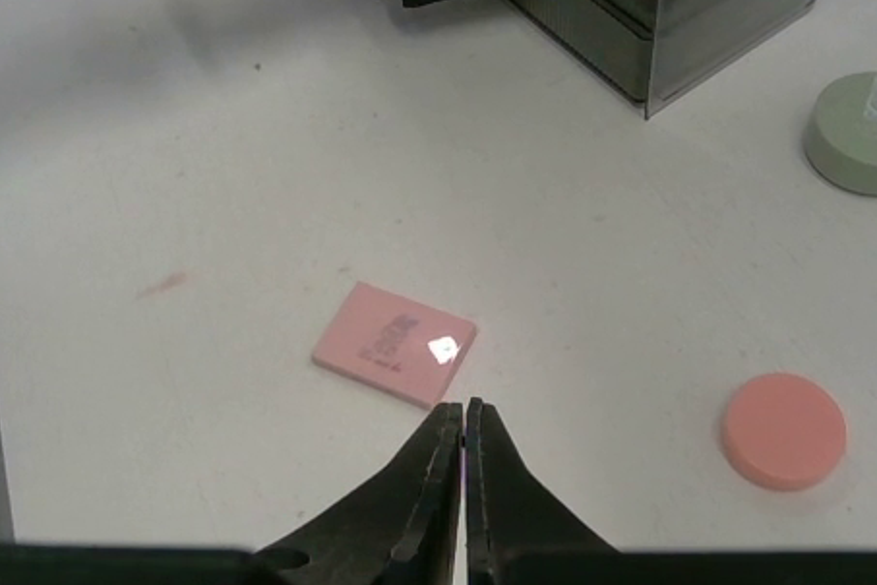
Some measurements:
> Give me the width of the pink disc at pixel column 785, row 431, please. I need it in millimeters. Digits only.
58
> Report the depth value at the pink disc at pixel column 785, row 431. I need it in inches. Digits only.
13.9
